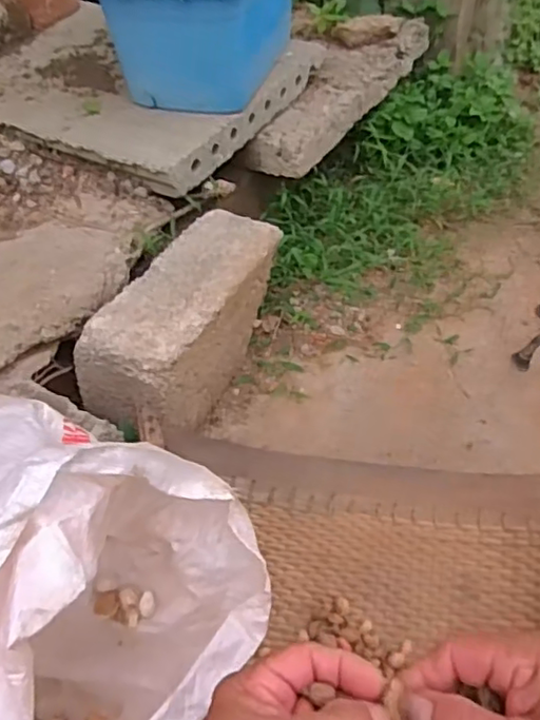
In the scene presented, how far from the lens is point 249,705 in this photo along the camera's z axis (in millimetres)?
284

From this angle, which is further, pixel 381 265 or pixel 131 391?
pixel 381 265

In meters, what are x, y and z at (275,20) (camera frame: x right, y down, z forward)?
(0.010, -0.585, 1.090)

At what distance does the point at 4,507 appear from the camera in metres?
0.33

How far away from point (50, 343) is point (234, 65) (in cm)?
53.1

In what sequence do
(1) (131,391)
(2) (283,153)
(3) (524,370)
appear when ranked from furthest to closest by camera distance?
(2) (283,153), (3) (524,370), (1) (131,391)

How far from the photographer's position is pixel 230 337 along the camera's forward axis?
0.95 meters

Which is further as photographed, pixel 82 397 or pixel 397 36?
pixel 397 36

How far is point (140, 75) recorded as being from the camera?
103.6 centimetres

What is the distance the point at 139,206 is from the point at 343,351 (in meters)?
0.41

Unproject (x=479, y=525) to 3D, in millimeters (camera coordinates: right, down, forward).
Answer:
(222, 176, 679)

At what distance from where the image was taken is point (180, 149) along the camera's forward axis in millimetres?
1001

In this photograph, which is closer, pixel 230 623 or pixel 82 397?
pixel 230 623

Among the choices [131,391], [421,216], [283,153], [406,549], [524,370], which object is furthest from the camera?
[421,216]

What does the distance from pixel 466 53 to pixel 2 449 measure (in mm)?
1462

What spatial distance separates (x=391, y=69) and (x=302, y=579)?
41.85 inches

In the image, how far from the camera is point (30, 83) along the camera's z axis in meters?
1.19

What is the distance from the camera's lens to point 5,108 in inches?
44.67

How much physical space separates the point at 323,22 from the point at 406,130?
0.29 metres

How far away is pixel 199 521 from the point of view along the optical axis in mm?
451

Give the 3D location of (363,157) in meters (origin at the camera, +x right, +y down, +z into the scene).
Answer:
(0.199, -0.432, 1.353)

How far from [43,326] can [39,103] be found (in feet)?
1.75

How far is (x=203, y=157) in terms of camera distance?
3.320 ft
